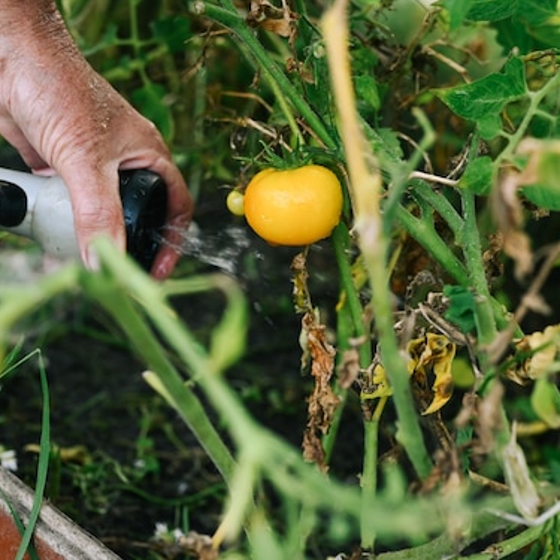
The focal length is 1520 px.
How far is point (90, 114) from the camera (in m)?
1.103
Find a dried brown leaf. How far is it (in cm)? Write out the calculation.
Location: (320, 390)
Edge pixels: (312, 312), (323, 471)
Span in pixels = √((323 − 312)² + (471 − 312)²) = 159 px
Physical span ≈ 10.4 cm
Distance = focal length × physical span ÷ span in pixels = 1520 × 10.4 ÷ 159 = 99.4 cm
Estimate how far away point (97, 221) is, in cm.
108.2
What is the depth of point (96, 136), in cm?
110.6
